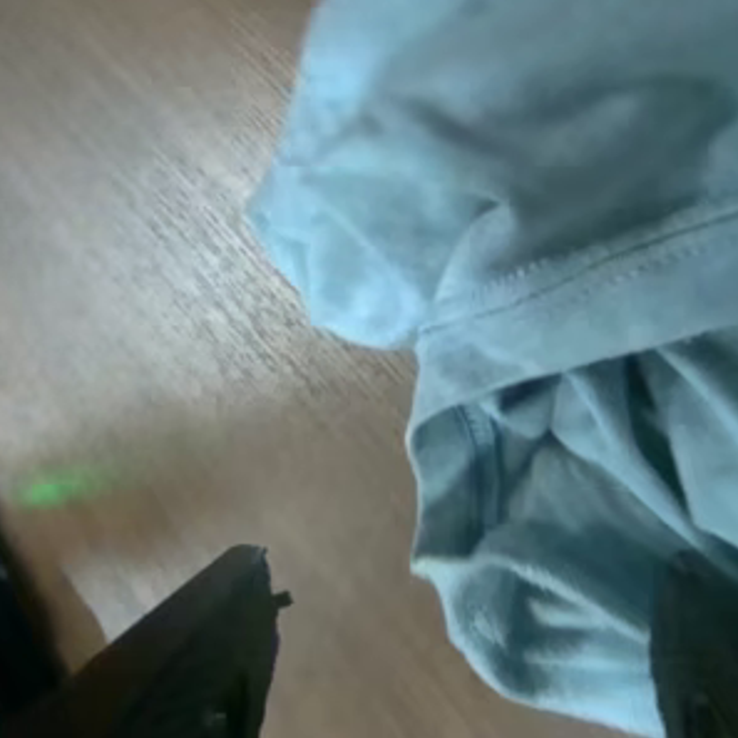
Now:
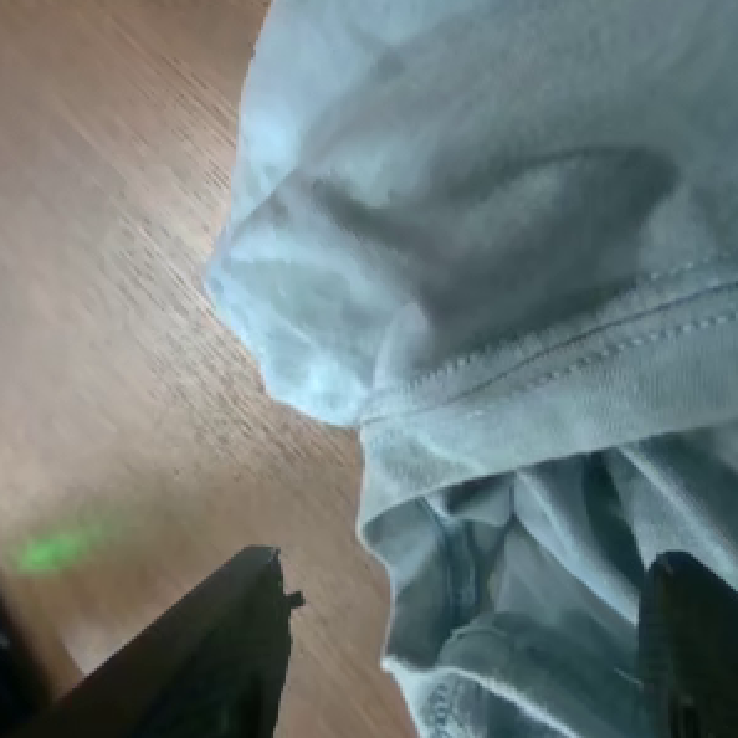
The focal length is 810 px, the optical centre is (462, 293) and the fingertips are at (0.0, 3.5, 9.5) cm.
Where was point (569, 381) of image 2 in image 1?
[630, 286]
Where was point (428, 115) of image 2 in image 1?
[521, 42]
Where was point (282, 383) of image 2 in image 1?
[327, 308]
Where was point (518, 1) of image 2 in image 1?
out of view
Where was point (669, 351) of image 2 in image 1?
[725, 258]
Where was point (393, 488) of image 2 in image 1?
[449, 390]
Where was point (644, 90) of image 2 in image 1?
[719, 29]
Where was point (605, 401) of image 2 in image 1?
[661, 303]
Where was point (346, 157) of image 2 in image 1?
[439, 79]
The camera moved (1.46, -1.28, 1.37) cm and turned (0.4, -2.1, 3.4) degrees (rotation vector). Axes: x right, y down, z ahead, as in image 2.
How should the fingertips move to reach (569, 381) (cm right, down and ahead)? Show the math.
Same point in image 1: (630, 286)
Lens distortion: small
Corrected for the turn = (630, 286) rotated by (-0.4, 2.1, -3.4) degrees = (661, 281)
Shift in y = 281 - 381 = -100 px
Pixels from centre = 281 - 293 = -12 px
Depth = (focal length × move down - pixels from centre × move ahead) / shift = (810 × (-1.28) - (-12) × 1.37) / (-100) = (-1036.8 - (-16.44)) / (-100) = -1020.36 / (-100) = 10.2 cm
Right of the camera = (x - centre x) × depth / focal length = (569 - 462) × 10.2 / 810 = 1.3 cm
Down from the camera = (y - centre y) × depth / focal length = (381 - 293) × 10.2 / 810 = 1.1 cm
Offset = (right, down, depth) - fingertips = (1.3, 1.1, 10.2) - (0.0, 3.5, 9.5) = (1.3, -2.4, 0.7) cm
If I closed now, would that point be between the fingertips? no
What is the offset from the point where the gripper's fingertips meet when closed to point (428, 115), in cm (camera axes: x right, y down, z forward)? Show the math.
Same point in image 1: (521, 42)
Lens distortion: small
Corrected for the turn = (521, 42) rotated by (-0.4, 2.1, -3.4) degrees = (536, 43)
Shift in x = 536 - 428 = 108 px
Pixels from centre = 536 - 462 = 74 px
Depth = (focal length × move right - pixels from centre × move ahead) / shift = (810 × 1.46 - 74 × 1.37) / 108 = (1182.6 - 101.38) / 108 = 1081.22 / 108 = 10.0 cm
Right of the camera = (x - centre x) × depth / focal length = (428 - 462) × 10.0 / 810 = -0.4 cm
Down from the camera = (y - centre y) × depth / focal length = (115 - 293) × 10.0 / 810 = -2.2 cm
Offset = (right, down, depth) - fingertips = (-0.4, -2.2, 10.0) - (0.0, 3.5, 9.5) = (-0.4, -5.7, 0.5) cm
If I closed now, would that point be between the fingertips? no
